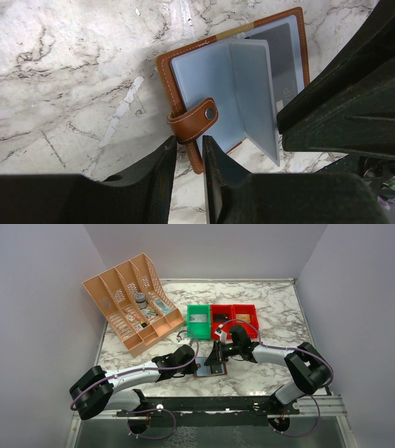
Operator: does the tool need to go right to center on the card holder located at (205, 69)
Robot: yes
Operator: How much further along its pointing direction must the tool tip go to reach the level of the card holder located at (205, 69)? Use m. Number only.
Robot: 0.045
